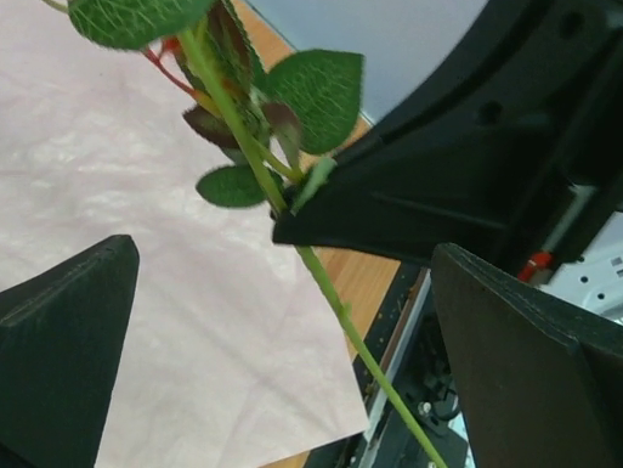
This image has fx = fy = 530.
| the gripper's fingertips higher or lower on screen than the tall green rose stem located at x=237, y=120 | Lower. |
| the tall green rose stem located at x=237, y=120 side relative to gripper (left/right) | Left. |
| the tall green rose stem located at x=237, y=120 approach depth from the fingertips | 32 millimetres. |
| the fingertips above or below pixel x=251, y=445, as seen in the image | Above. |
